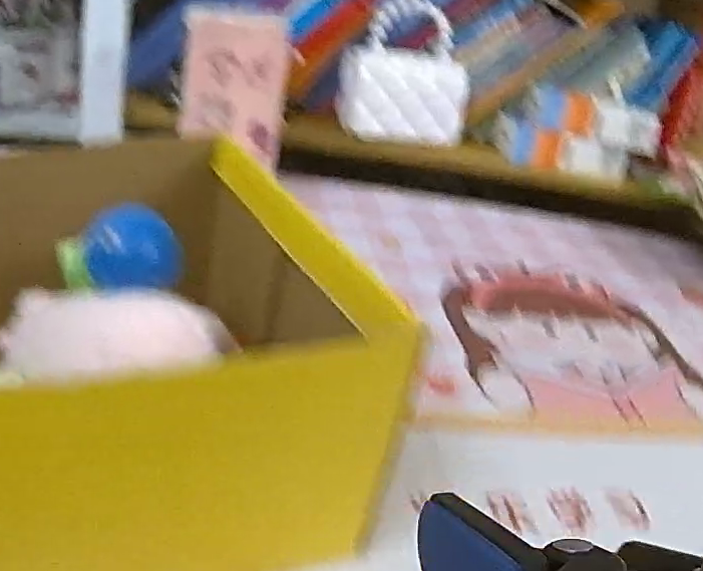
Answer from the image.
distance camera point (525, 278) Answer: about 62.0 cm
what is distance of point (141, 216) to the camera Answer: about 32.0 cm
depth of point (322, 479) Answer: about 27.3 cm
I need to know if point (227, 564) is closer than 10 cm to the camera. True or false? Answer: false
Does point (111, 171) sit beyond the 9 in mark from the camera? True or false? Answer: true
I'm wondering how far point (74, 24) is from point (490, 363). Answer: about 63.1 cm
